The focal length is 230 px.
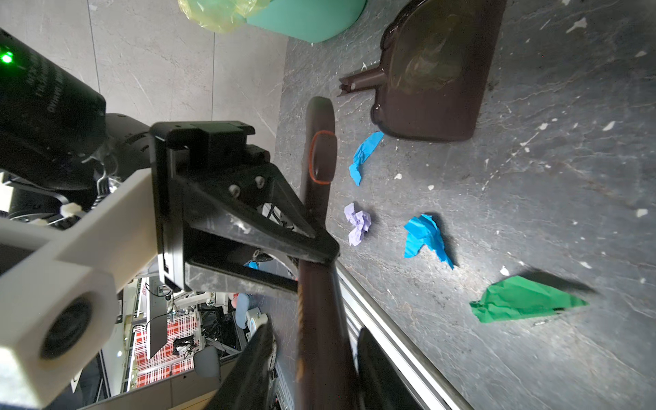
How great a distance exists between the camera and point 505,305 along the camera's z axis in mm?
212

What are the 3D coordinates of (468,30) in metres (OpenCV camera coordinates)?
(0.169, -0.178, 0.249)

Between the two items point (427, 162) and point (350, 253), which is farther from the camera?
point (350, 253)

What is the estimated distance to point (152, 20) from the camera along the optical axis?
1.815 feet

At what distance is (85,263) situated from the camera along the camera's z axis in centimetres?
8.8

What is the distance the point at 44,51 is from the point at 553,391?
96.4cm

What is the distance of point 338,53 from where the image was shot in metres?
0.443

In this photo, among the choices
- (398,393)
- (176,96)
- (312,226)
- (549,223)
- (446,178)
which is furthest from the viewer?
(176,96)

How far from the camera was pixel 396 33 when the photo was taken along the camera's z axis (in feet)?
1.071

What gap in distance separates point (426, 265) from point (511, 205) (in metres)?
0.116

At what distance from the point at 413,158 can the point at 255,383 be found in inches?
12.11

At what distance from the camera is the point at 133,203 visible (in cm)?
11.2

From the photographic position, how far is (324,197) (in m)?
0.146

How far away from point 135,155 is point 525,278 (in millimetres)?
336

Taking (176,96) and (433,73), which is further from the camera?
(176,96)

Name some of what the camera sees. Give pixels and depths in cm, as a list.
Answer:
- blue scrap (366, 156): 38.5 cm
- dustpan (436, 77): 28.1 cm

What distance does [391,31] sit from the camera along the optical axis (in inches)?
13.09

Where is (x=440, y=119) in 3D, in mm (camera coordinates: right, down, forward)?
(154, -98, 278)
